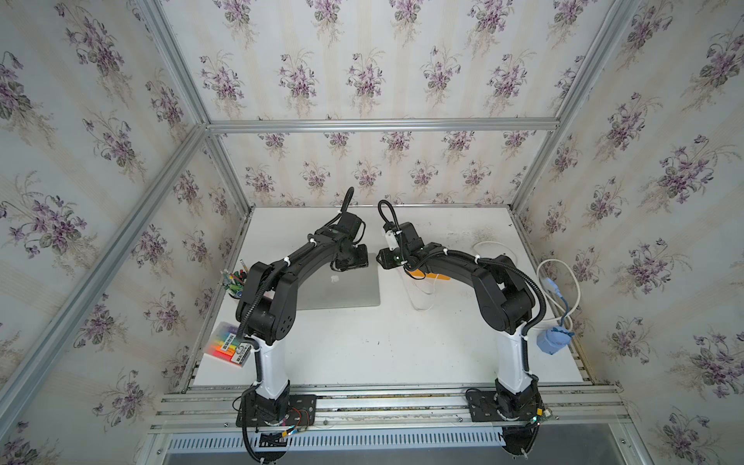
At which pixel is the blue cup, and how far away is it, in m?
(550, 340), 0.803 m
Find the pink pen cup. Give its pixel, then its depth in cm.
(233, 282), 85.4 cm
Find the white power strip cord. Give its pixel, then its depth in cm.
(578, 294), 90.8 cm
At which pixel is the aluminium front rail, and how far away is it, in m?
(569, 407), 0.762 m
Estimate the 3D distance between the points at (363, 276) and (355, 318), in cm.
14.5
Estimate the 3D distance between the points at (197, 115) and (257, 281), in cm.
69.0
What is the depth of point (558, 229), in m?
1.015
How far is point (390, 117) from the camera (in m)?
0.982
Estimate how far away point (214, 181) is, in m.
1.044
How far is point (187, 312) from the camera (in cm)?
86.5
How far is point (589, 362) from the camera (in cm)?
86.7
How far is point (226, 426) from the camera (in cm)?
71.5
